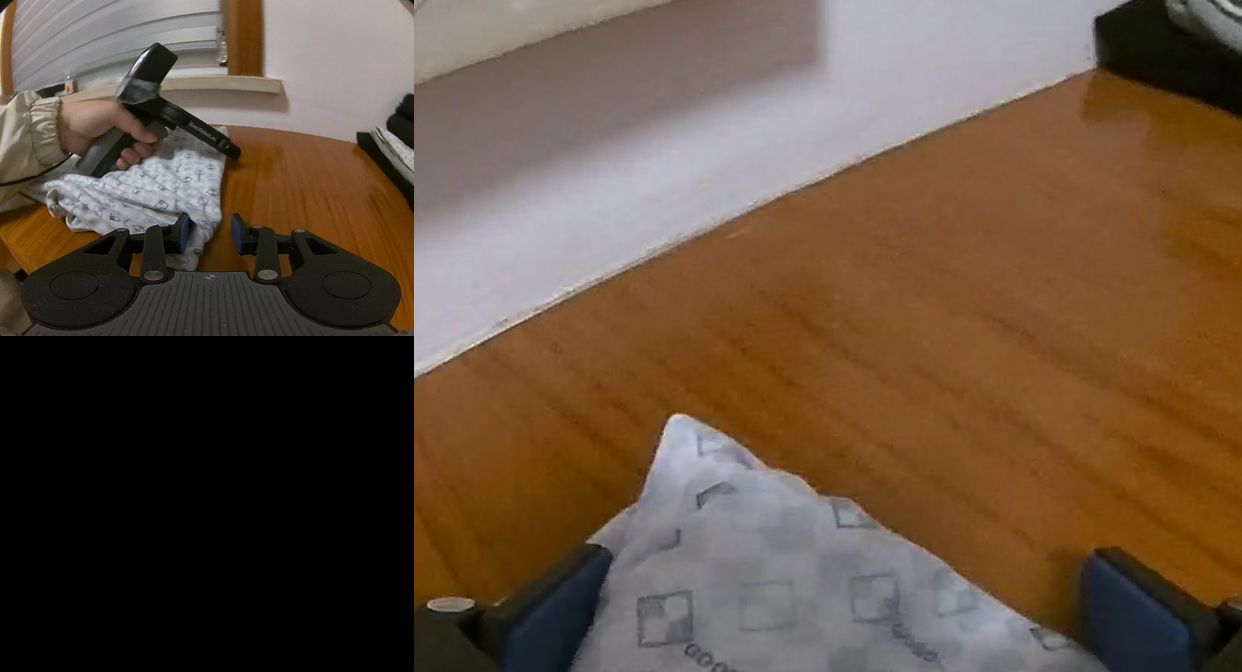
The glossy orange-brown wooden bench at (1121,300) sits 9.0 in from the camera.
The range from the camera to point (1199,363) is 8.1 in.
Point (1195,538) lies at roughly 6.4 in from the camera.
Point (457,622) appears at a camera distance of 3.6 in.
Out of point (1073,471) and point (1088,299), closest to the camera is point (1073,471).
Along the camera's viewing axis, point (841,418) is 7.5 in out.
